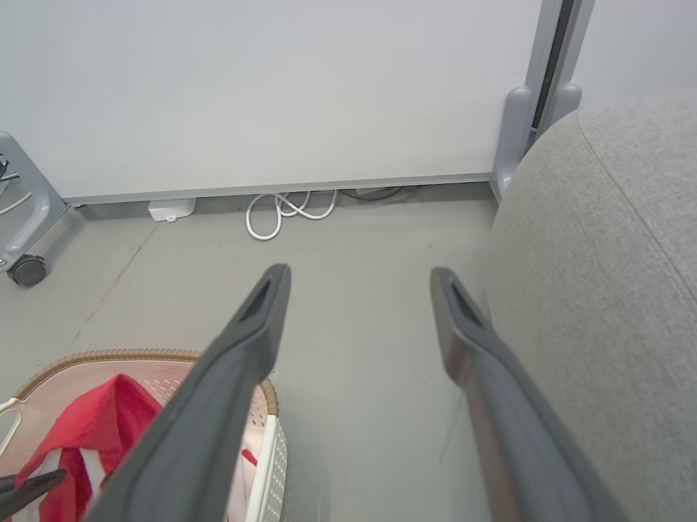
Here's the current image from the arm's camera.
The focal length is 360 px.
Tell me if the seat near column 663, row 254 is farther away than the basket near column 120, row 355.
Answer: No.
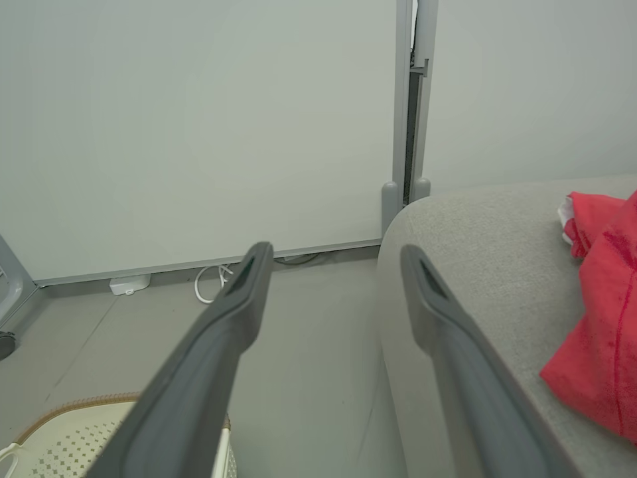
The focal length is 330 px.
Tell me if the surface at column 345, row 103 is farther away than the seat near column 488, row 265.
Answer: Yes.
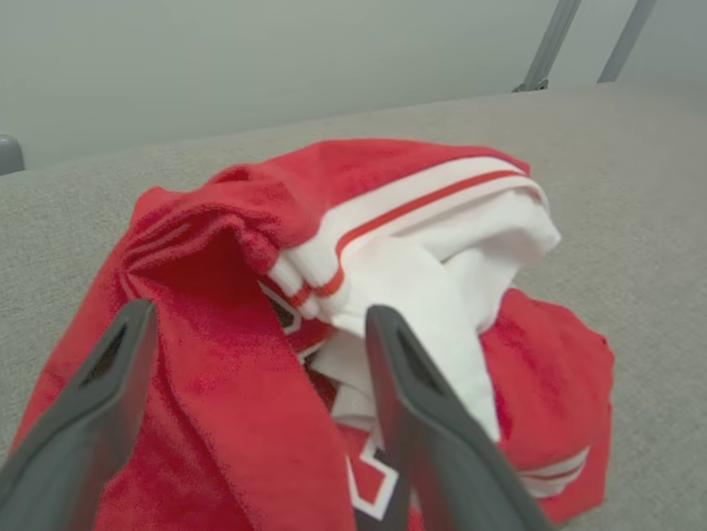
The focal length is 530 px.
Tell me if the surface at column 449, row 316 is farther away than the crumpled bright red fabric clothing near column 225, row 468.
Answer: Yes.
